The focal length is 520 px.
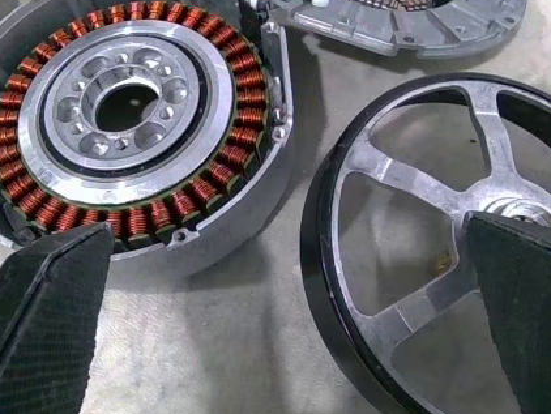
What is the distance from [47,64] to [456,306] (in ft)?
0.398

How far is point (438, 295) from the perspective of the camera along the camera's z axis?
0.368 ft

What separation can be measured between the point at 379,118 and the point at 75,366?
0.283ft

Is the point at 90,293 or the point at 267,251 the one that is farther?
the point at 267,251

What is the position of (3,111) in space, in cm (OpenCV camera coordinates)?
(-7.1, -2.5, 13.0)

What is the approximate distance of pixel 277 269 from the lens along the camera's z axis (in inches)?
5.17

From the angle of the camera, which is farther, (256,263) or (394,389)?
(256,263)

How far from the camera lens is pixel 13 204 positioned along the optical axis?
0.120 metres

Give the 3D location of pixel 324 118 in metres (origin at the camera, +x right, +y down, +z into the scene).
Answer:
(0.014, -0.026, 0.149)

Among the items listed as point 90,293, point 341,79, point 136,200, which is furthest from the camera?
point 341,79

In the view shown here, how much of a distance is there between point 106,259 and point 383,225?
74 millimetres

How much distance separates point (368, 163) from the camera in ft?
0.397

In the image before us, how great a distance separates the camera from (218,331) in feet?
0.412

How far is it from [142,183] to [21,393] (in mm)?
62

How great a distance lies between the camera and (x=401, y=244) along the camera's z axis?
5.38 inches

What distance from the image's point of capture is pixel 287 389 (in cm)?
12.0

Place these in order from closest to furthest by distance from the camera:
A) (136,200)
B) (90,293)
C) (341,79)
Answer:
(90,293)
(136,200)
(341,79)

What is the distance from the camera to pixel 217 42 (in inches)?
5.35

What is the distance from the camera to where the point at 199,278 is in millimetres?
131

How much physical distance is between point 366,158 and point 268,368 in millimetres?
54

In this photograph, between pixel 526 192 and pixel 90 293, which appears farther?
pixel 526 192

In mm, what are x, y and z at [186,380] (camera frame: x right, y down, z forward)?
(-21, 41, 122)

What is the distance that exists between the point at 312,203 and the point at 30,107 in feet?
0.250
